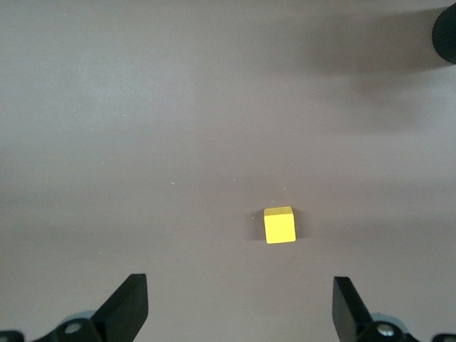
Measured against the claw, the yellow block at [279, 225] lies right.
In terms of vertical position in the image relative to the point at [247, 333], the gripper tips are further up.
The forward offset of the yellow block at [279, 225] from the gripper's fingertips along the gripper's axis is 35.7 cm.
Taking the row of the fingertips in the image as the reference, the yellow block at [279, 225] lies above it.
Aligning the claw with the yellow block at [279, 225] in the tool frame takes 4.0 cm right and 7.6 cm down.
